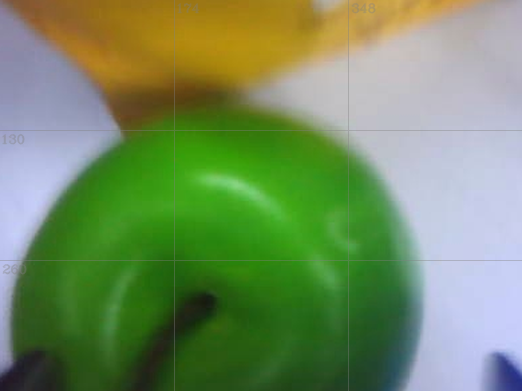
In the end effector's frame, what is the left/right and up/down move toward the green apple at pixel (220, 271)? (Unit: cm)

Shift it 0.7 cm to the left and 1.3 cm up.

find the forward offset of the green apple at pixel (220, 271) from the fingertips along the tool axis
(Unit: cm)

0.6 cm more.

